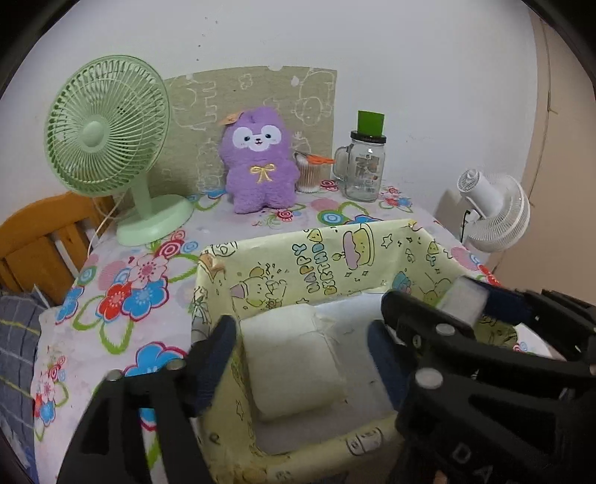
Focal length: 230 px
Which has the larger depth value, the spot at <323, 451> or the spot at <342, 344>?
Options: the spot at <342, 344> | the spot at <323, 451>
the spot at <342, 344>
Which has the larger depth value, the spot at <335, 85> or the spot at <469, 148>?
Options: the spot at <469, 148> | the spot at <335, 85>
the spot at <469, 148>
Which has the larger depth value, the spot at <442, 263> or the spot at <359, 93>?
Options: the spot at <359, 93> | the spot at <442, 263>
the spot at <359, 93>
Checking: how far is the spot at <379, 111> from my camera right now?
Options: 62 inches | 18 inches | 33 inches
18 inches
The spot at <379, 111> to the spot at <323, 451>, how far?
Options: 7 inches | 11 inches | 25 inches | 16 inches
25 inches
